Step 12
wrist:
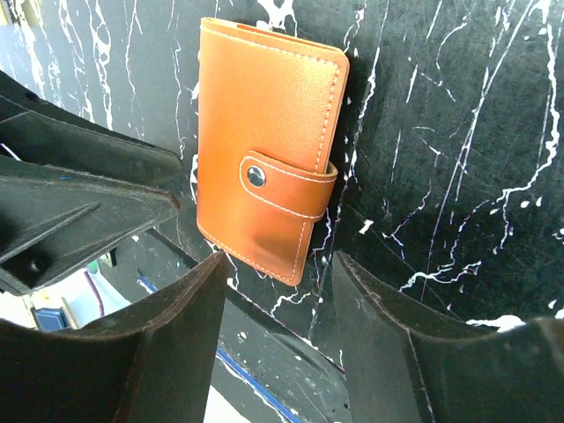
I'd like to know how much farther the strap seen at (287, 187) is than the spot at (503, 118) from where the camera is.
roughly 3.6 cm
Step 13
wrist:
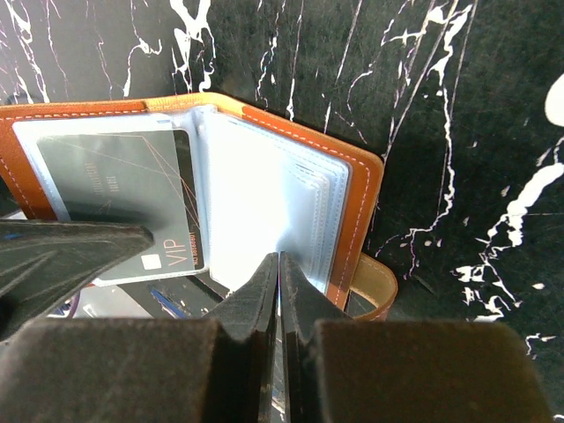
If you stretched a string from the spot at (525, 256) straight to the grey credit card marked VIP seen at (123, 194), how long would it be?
roughly 14.5 cm
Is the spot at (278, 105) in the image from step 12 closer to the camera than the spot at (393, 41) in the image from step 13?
no
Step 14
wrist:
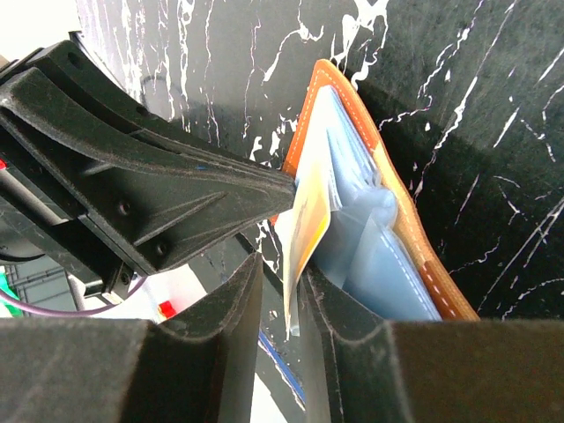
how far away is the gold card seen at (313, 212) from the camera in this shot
roughly 12.7 cm
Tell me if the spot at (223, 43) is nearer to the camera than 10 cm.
no
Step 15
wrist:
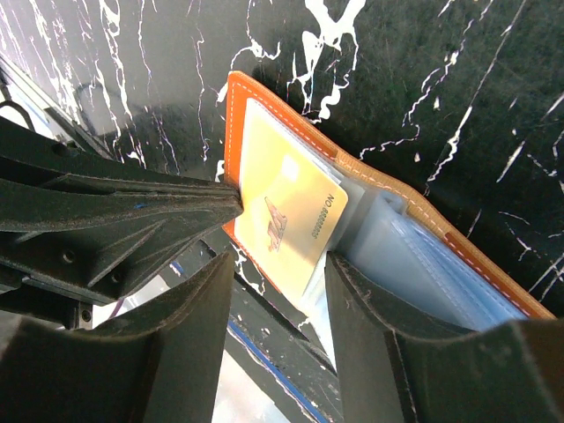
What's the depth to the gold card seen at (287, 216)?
roughly 14.9 cm
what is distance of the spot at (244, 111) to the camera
roughly 14.1 cm
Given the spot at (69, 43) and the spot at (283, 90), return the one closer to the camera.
the spot at (283, 90)
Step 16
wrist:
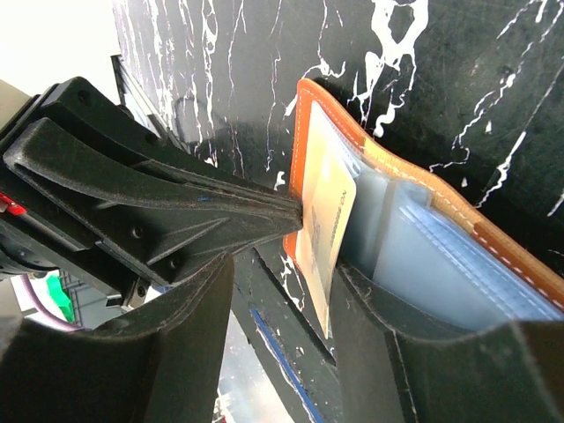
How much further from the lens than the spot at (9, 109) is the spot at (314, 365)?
roughly 9.4 cm
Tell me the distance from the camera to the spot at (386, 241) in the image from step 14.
roughly 10.5 cm
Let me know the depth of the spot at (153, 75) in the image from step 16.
roughly 40.2 cm
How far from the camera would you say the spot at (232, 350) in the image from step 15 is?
roughly 32.1 cm
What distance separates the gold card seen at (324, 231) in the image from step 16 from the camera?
roughly 13.6 cm
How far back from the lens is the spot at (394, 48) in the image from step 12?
roughly 11.5 cm
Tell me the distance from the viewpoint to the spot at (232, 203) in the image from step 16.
roughly 16.0 cm
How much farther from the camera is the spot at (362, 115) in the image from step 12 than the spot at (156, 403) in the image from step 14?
9.3 cm
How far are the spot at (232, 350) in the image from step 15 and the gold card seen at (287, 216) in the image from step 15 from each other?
roughly 21.8 cm
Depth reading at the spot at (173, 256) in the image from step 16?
roughly 18.5 cm
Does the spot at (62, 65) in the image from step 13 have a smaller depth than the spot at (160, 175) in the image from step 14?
no
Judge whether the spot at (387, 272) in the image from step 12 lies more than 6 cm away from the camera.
yes
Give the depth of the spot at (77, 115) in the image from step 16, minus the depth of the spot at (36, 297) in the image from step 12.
-61.4 cm
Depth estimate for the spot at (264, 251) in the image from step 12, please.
roughly 16.5 cm
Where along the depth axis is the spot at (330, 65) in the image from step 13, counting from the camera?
roughly 10.3 cm
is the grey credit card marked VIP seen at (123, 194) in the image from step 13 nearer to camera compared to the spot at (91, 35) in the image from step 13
yes
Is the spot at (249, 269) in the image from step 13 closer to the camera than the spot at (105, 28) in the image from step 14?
yes
